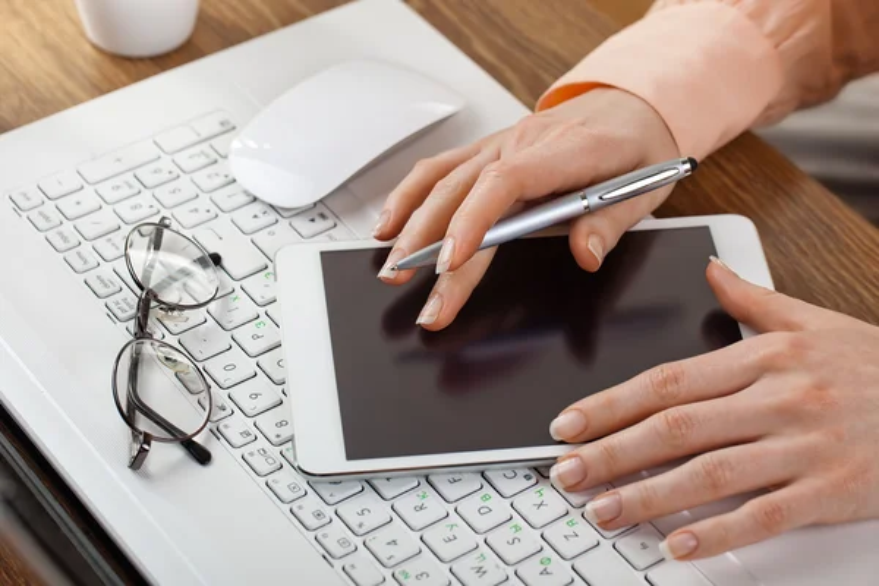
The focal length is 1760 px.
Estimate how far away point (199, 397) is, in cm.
70.1
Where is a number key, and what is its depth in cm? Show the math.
Pixel: (364, 514)
Opposite edges: (336, 512), (390, 516)
Apparent size = √((390 - 336)² + (516 - 512)²) = 54 px
True size ≈ 2.1 cm
Distance from the camera = focal length · true size / apparent size = 1760 · 2.1 / 54 = 68.4 cm
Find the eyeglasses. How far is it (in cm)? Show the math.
Pixel: (154, 358)
Opposite edges: (136, 469), (169, 220)
Apparent size = √((169 - 136)² + (469 - 220)²) = 251 px
True size ≈ 10.1 cm
Distance from the camera = focal length · true size / apparent size = 1760 · 10.1 / 251 = 70.8 cm
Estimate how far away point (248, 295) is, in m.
0.75
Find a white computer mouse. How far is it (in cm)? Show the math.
Pixel: (334, 128)
Opposite edges: (235, 175), (437, 84)
Apparent size = √((437 - 235)² + (175 - 84)²) = 222 px
True size ≈ 10.0 cm
Distance from the camera = focal length · true size / apparent size = 1760 · 10.0 / 222 = 79.3 cm
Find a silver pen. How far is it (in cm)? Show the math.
Pixel: (567, 207)
Opposite edges: (391, 268), (696, 163)
Apparent size = √((696 - 391)² + (268 - 163)²) = 323 px
True size ≈ 13.8 cm
Distance from the camera = focal length · true size / apparent size = 1760 · 13.8 / 323 = 75.2 cm
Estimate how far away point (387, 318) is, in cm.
72.5
